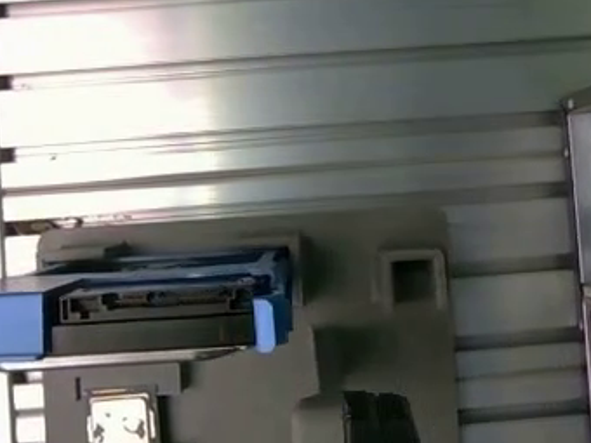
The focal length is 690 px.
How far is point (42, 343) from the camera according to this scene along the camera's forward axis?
219 millimetres

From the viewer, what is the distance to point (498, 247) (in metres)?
0.37

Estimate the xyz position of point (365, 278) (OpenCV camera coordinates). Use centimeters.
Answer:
(3.8, 3.0, 37.1)

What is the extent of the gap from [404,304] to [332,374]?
5.3cm

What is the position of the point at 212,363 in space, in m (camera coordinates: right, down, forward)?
(-0.043, 0.074, 0.371)

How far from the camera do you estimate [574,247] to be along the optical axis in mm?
370

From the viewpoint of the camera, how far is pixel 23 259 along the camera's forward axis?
1.242 ft

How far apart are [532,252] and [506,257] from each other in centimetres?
1.5

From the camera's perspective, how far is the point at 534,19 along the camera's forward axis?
0.37 metres

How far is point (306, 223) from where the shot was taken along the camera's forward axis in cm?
37.1

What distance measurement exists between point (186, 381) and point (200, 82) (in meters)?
0.16

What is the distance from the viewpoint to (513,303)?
0.38m

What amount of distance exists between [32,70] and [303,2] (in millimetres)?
153

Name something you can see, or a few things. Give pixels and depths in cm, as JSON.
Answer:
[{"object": "disk", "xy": [124, 318], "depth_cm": 22.3}]

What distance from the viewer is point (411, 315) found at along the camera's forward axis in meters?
0.37
